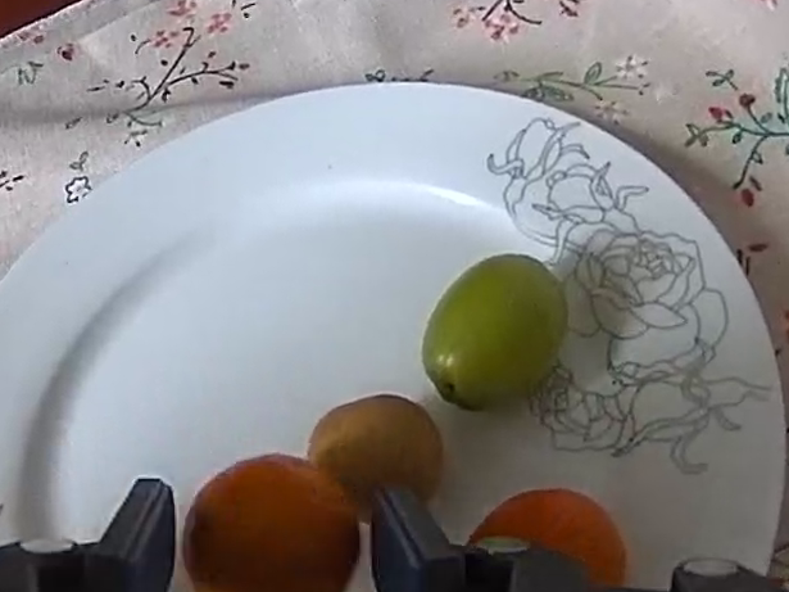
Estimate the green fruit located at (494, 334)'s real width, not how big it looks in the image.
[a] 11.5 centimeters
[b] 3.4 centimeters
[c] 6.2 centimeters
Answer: b
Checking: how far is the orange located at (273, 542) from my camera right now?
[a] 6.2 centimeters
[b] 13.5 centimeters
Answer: b
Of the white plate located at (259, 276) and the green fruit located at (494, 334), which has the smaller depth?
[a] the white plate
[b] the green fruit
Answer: b
